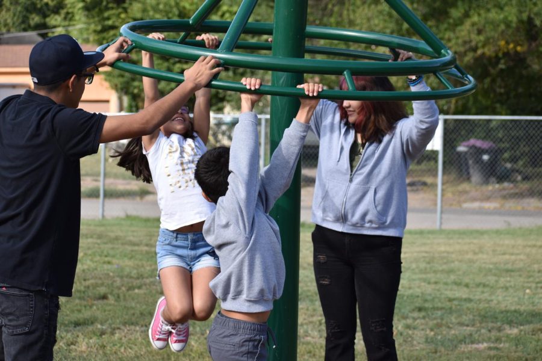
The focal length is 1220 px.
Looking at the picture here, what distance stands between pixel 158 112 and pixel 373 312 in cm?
192

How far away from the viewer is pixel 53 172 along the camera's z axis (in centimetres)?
451

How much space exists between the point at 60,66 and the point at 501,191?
67.8 feet

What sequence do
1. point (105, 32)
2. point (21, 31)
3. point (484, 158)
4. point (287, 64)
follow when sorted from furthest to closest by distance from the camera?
1. point (21, 31)
2. point (105, 32)
3. point (484, 158)
4. point (287, 64)

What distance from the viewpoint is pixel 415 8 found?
23.2 metres

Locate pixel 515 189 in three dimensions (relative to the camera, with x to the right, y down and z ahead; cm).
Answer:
(478, 18, 2389)

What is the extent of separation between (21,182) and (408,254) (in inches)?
445

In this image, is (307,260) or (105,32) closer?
(307,260)

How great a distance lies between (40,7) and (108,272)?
6194 cm

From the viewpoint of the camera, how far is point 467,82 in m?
4.99

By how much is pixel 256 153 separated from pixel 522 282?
8607 mm

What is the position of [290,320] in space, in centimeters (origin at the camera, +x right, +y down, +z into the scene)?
(8, 60, 519)

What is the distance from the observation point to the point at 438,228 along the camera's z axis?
65.4 ft

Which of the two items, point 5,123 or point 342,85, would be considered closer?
point 5,123

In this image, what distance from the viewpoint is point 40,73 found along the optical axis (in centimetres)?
459

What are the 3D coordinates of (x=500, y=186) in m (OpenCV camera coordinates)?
(4.63, 0.13, 24.76)

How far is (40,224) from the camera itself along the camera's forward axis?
4507 mm

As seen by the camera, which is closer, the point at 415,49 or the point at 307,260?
the point at 415,49

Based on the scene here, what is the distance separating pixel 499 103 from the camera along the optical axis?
1181 inches

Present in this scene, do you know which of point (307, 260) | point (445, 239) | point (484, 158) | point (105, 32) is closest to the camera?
point (307, 260)

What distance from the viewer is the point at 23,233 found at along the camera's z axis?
4513 mm

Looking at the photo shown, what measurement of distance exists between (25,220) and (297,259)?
1255 mm

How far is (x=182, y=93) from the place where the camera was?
4256 millimetres
